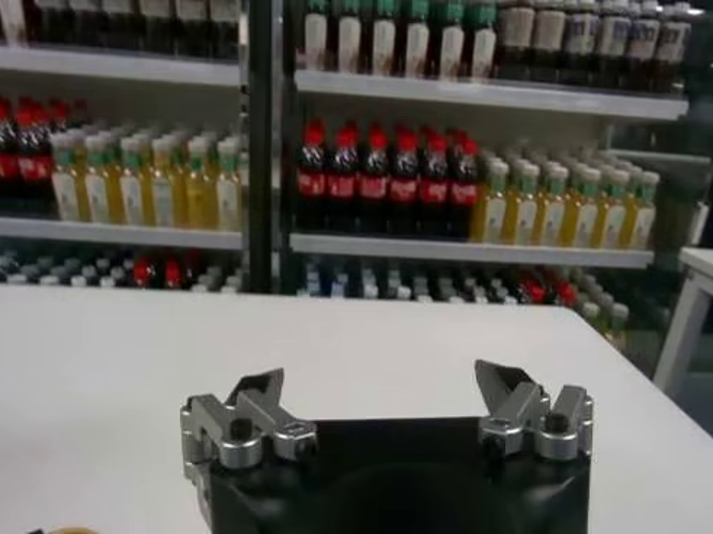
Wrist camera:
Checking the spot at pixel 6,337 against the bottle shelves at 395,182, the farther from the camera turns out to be the bottle shelves at 395,182.
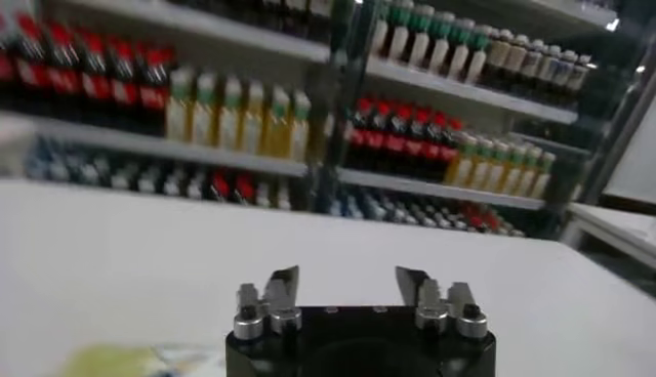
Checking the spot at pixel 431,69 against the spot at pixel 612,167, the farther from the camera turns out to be the spot at pixel 612,167.
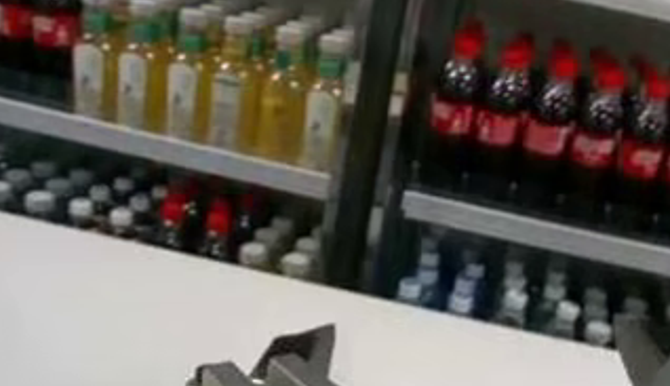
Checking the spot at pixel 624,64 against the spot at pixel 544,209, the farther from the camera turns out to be the spot at pixel 624,64.
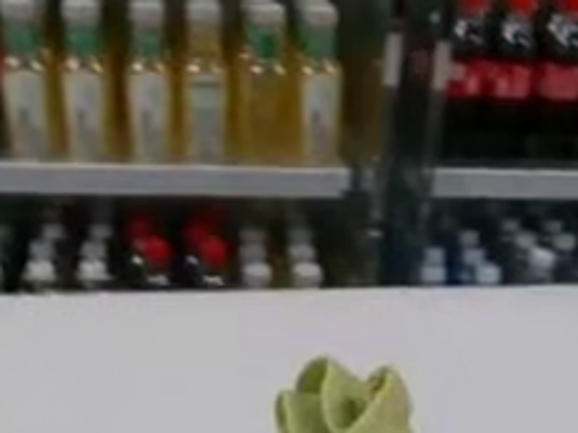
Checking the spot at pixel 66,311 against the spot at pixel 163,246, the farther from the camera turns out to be the spot at pixel 163,246.
